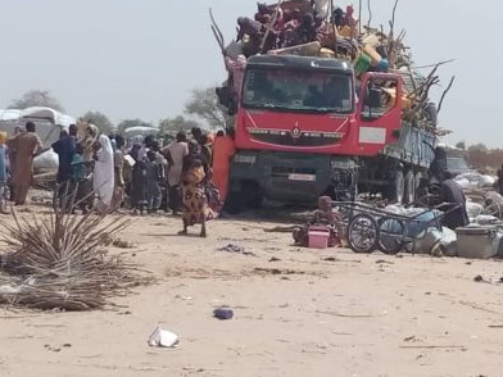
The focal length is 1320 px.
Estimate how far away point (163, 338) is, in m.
8.859
